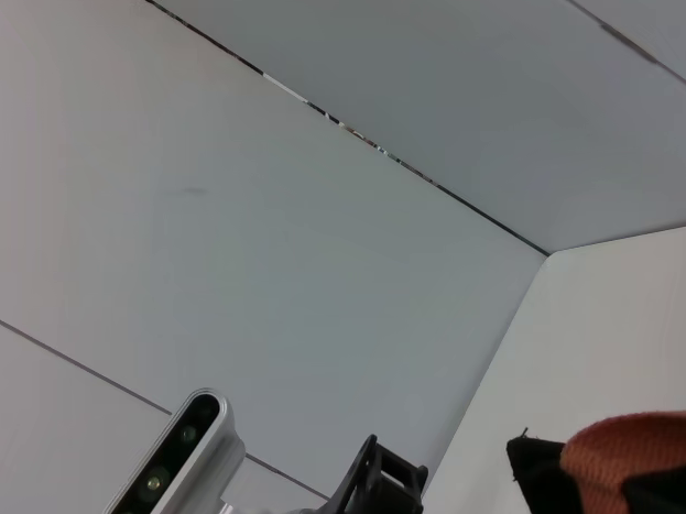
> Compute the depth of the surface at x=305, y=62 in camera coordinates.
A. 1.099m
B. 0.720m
B
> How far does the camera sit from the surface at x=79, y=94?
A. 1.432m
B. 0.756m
B
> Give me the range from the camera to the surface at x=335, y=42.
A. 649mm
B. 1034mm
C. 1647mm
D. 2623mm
A
